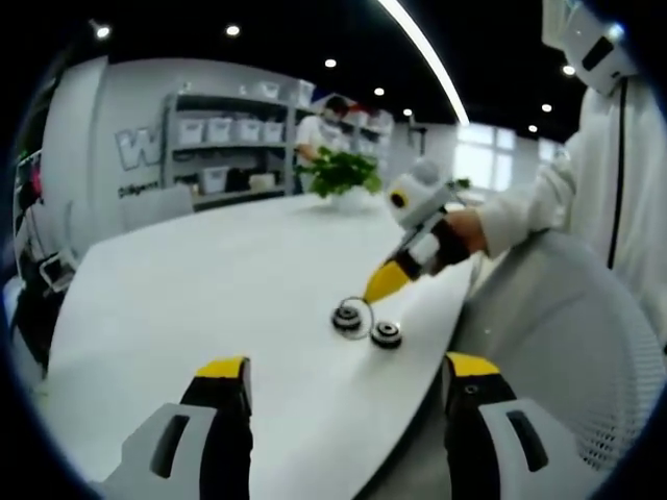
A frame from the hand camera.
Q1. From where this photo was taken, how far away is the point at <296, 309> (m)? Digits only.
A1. 0.331

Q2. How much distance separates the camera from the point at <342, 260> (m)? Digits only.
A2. 0.510

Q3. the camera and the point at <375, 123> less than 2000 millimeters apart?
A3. No

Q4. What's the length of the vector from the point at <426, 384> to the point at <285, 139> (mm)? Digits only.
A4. 2792

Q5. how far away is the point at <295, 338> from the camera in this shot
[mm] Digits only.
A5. 274

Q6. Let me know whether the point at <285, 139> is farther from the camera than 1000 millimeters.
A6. Yes

